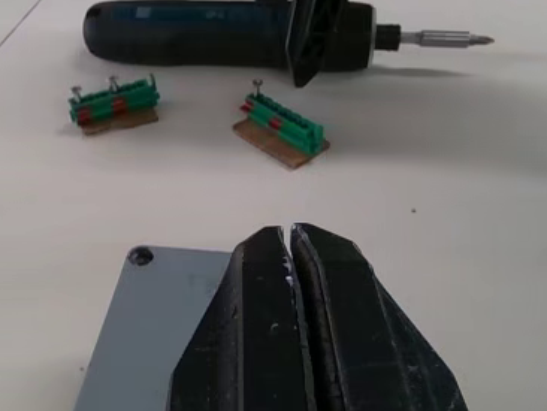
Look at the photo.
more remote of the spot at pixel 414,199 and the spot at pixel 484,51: spot at pixel 484,51
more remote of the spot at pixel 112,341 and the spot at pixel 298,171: spot at pixel 298,171
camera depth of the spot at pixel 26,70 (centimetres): 34.5
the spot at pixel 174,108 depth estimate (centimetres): 32.2
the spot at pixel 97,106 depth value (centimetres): 30.3
